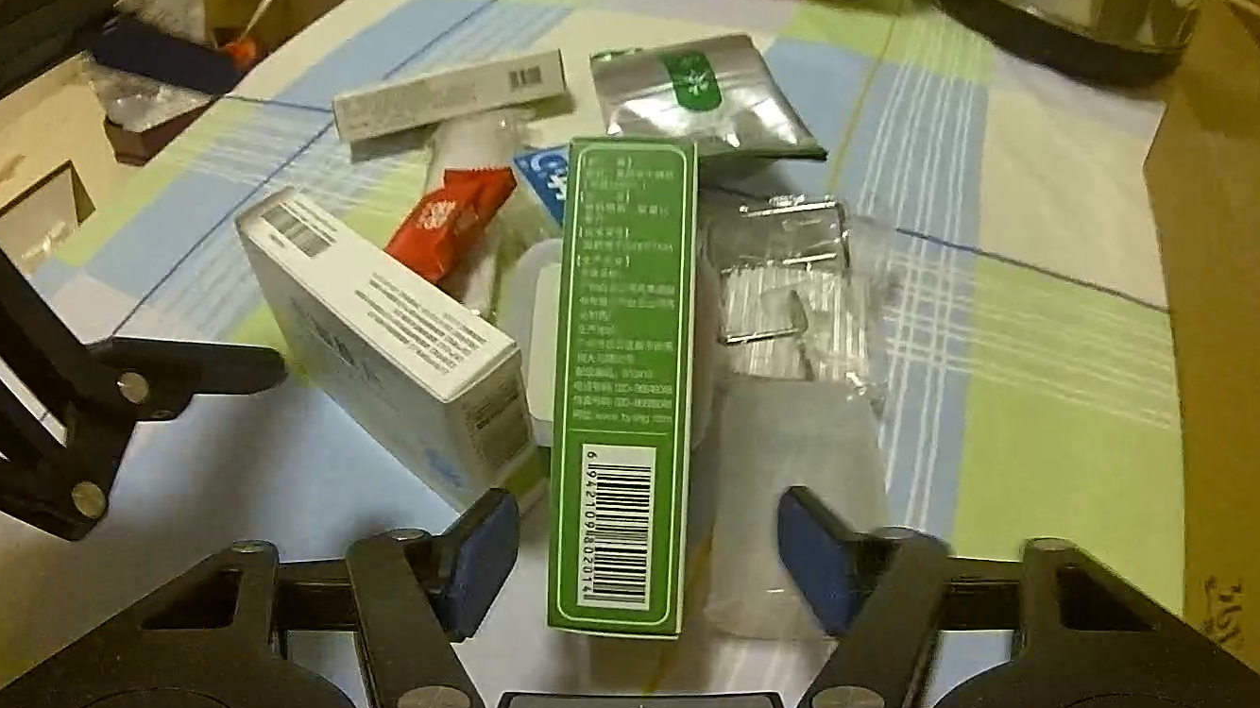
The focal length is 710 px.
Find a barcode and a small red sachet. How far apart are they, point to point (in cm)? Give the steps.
Barcode: pixel (618, 530), depth ≈ 15.1 cm
Small red sachet: pixel (452, 225), depth ≈ 26.1 cm
Difference in the image plane ≈ 10.8 cm
Depth difference = 26.1 − 15.1 = 11.0 cm
Straight-line distance = √(difference in the image plane² + depth difference²) = √(10.8² + 11.0²) = 15.4 cm
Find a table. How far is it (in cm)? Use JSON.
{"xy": [1065, 338], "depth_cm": 26.3}
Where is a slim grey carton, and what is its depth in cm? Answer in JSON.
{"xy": [452, 102], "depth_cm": 35.4}
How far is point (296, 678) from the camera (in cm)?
5.5
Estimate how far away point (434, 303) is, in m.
0.18
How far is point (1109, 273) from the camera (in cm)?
28.8
